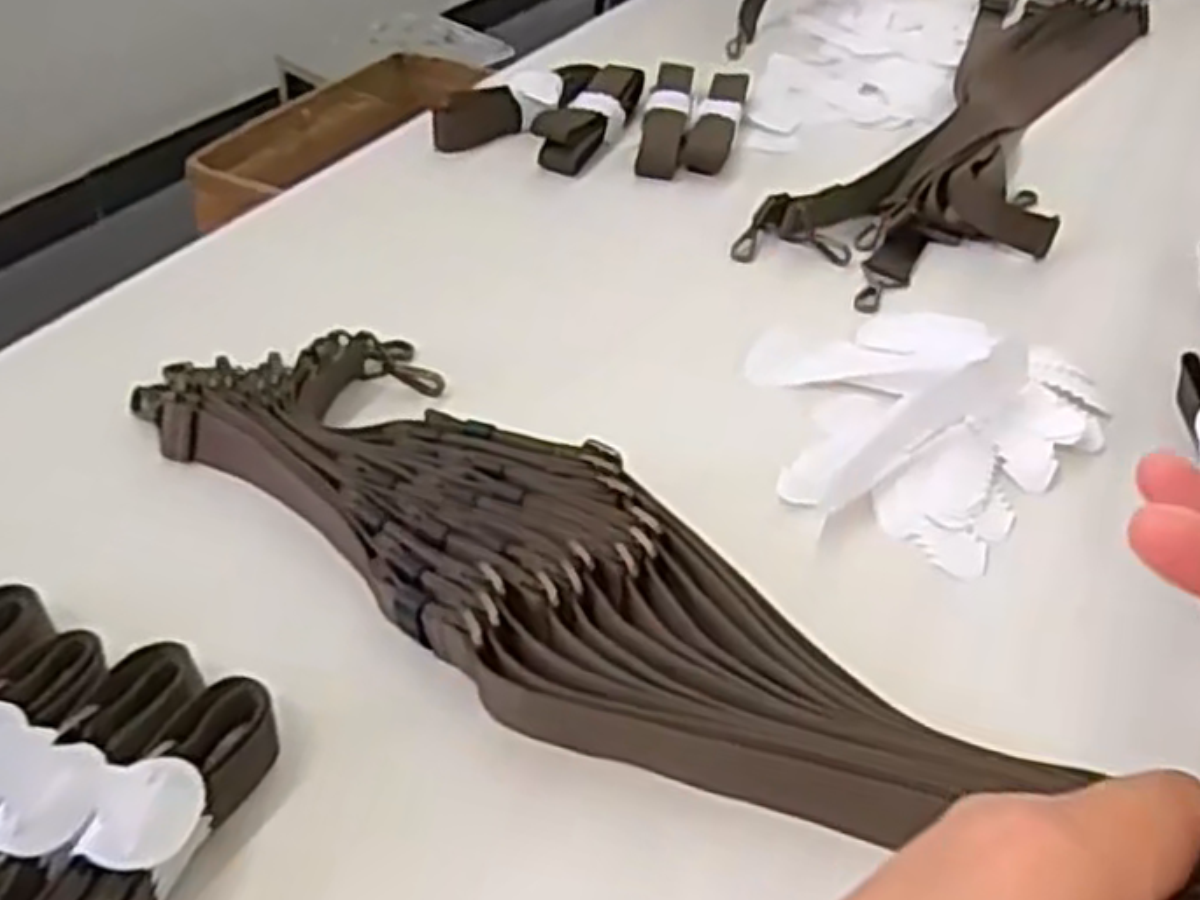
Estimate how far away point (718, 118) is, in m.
1.121
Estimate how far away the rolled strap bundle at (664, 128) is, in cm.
112.7
